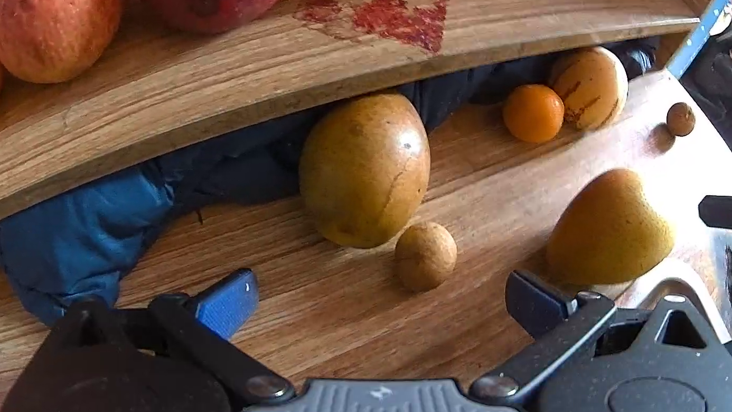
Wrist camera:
If a vertical line swept across the image from left to right, which would it hit last: the brownish-yellow round fruit seen at (365, 160) or the purple-striped melon?
The purple-striped melon.

If the purple-striped melon must leave the photo by the nearest side, which way does it travel, right or left?
Right.

Scanning the photo bottom row first and moving up, which gets encountered earlier, the brownish-yellow round fruit seen at (365, 160) or the purple-striped melon?
The brownish-yellow round fruit.

If the picture were mirrored top-to-bottom, would the purple-striped melon then sit nearer the bottom edge than the brownish-yellow round fruit seen at (365, 160)?
Yes.

